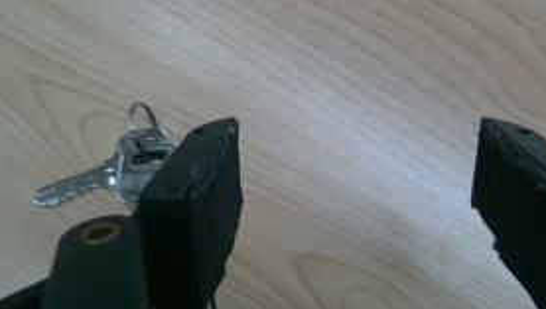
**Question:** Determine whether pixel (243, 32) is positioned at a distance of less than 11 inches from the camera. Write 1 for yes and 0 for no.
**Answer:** 1

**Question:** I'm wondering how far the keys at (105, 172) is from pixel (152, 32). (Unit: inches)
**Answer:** 2.4 inches.

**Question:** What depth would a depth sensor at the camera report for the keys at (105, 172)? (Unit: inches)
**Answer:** 6.6 inches.

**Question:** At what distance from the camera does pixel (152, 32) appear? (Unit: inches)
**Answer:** 7.2 inches.

